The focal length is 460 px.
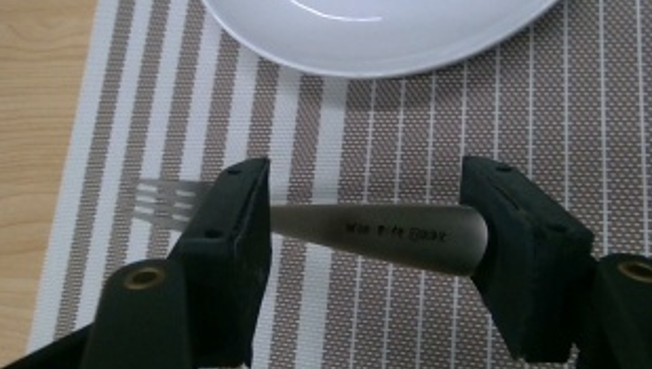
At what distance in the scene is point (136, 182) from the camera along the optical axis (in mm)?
227

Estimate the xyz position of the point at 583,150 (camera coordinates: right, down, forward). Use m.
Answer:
(0.098, -0.013, 0.173)

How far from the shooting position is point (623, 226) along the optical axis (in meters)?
0.166

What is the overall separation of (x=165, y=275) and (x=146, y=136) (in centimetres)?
17.8

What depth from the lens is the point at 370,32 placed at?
0.652ft

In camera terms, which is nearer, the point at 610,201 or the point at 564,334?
the point at 564,334

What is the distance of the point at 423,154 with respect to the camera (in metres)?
0.190

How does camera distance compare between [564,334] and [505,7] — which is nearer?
[564,334]

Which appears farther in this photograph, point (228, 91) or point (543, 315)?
point (228, 91)

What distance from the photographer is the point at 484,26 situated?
17.8cm

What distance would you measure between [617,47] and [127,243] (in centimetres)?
23.0

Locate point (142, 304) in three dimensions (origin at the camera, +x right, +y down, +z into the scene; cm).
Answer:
(-2.5, 1.6, 6.3)

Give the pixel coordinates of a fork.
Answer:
(326, 220)

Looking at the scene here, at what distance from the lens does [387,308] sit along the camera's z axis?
0.184 metres

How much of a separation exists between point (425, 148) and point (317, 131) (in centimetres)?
4.8

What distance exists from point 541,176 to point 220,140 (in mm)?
140

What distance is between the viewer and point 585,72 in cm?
17.6

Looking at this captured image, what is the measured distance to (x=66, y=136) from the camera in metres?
0.244
